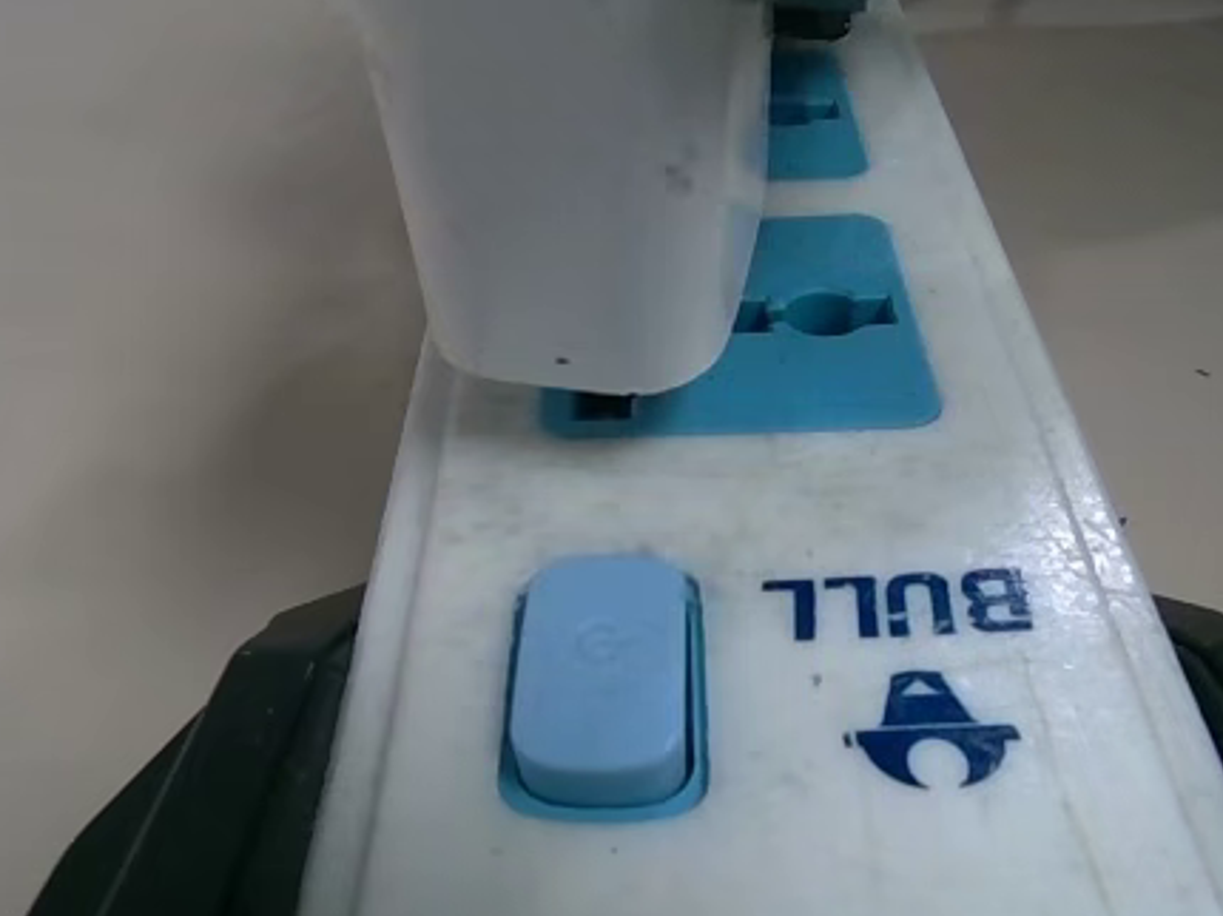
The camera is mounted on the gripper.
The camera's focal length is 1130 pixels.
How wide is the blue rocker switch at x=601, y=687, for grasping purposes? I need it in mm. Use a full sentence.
The blue rocker switch at x=601, y=687 measures 11 mm across.
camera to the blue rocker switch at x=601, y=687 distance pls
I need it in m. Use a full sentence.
Relative to the camera, the blue rocker switch at x=601, y=687 sits at a depth of 0.066 m.
